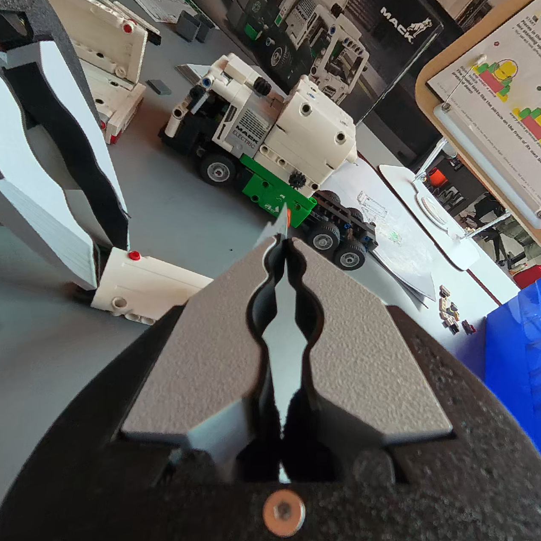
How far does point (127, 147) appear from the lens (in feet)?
0.861

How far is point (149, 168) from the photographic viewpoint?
0.856 ft

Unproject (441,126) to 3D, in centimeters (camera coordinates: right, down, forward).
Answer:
(24.5, -20.4, 47.9)

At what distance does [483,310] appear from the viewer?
1.583 ft

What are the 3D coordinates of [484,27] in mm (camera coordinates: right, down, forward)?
(302, -342, 472)

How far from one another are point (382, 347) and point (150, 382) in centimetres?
5.3

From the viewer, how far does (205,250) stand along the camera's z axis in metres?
0.245

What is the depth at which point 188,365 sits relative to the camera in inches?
3.10

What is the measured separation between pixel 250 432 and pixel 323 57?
531mm

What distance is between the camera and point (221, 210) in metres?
0.281

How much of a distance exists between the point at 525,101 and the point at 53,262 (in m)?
0.575

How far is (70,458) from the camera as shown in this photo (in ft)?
0.203

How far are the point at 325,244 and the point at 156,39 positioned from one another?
0.287 metres

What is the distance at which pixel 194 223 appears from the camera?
0.835 feet

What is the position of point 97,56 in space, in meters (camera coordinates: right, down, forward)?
(-0.130, -0.161, 0.269)

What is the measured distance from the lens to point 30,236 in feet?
0.474

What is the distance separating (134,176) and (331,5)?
0.386 meters
